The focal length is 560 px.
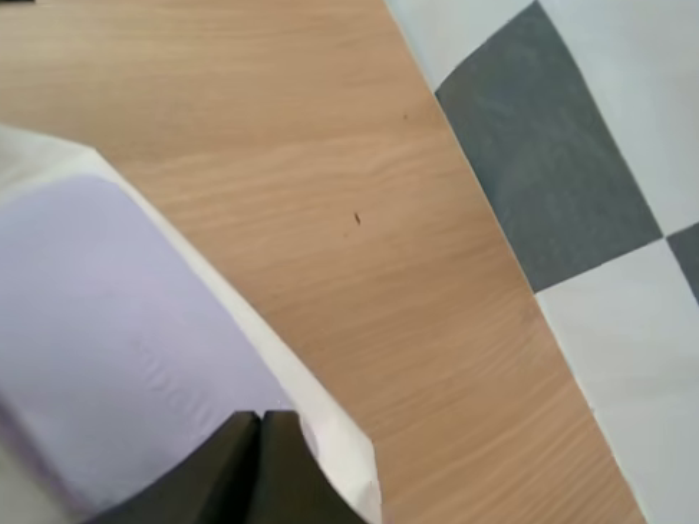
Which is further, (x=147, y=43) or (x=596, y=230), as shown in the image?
(x=596, y=230)

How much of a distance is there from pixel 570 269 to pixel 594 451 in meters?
0.11

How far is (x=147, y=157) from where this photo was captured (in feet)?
0.86

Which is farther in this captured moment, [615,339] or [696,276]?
[615,339]

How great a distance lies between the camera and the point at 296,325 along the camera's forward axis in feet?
0.88

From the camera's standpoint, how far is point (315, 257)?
11.36 inches

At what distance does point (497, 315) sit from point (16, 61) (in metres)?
0.29

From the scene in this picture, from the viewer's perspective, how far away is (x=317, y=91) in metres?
0.34

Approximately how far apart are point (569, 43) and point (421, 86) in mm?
100

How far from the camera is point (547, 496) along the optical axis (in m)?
0.31

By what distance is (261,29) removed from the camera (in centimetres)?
33.2

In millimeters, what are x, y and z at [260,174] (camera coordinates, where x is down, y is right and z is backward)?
(-46, -47, -291)

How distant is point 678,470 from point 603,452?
0.04 m

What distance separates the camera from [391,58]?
1.259 ft

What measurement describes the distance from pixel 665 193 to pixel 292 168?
0.20 meters

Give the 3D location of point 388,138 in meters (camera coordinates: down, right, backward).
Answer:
(-0.077, 0.024, -0.351)

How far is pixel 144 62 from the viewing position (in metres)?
0.28

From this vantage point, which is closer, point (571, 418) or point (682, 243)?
point (682, 243)

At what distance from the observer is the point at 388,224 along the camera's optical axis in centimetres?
32.4

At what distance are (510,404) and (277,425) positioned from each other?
24.1cm

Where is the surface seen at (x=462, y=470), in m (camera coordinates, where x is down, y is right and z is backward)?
(0.107, 0.058, -0.284)
